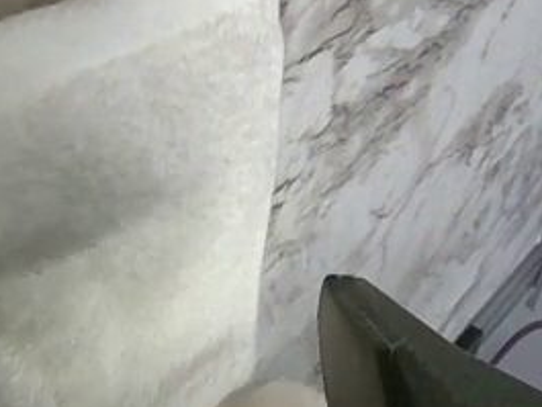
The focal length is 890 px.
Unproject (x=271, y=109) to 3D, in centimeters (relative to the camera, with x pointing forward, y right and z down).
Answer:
(18.8, 0.0, -2.0)

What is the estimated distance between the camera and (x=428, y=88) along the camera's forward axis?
33.7cm

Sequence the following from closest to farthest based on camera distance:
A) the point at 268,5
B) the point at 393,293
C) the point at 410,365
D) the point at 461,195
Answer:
1. the point at 410,365
2. the point at 268,5
3. the point at 393,293
4. the point at 461,195

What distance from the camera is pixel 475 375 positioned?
102 millimetres

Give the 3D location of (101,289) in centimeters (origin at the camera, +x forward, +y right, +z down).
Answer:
(16.4, -3.2, 1.6)

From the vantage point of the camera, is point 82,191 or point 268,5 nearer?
point 82,191

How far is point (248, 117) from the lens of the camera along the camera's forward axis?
179mm

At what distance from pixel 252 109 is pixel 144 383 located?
0.062 metres

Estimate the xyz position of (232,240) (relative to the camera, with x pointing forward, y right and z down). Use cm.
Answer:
(19.1, -0.9, 0.8)

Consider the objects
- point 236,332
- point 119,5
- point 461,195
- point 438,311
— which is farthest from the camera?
point 438,311

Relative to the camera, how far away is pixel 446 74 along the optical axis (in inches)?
13.84

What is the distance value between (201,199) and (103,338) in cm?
3.3

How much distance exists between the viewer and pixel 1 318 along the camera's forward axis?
0.488ft

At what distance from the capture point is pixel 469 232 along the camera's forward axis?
525 millimetres

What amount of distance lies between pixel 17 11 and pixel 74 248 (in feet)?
0.140

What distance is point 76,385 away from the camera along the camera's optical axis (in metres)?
0.170

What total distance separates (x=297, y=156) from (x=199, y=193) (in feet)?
0.278

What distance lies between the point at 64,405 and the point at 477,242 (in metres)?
0.424

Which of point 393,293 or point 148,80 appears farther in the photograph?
point 393,293

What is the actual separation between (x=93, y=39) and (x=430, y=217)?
12.09 inches

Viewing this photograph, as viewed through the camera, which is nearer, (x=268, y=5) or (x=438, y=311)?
(x=268, y=5)

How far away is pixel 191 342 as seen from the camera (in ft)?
0.638

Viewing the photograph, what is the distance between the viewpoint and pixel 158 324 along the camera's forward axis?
0.596ft
